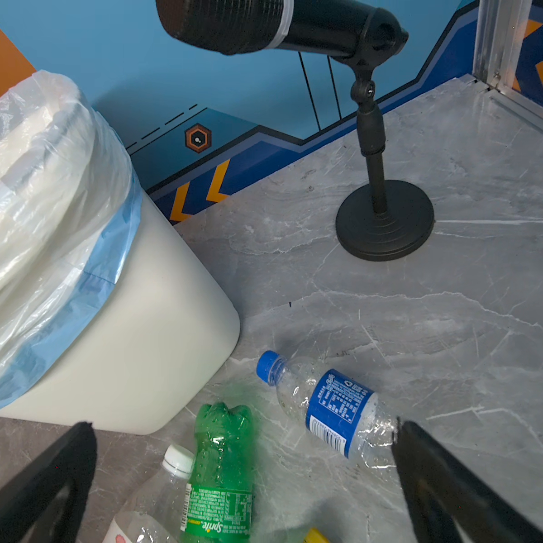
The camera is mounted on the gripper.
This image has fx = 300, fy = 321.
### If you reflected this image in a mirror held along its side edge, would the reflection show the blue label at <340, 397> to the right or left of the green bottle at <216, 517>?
Left.

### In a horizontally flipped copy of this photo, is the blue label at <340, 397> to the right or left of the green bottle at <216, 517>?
Left.

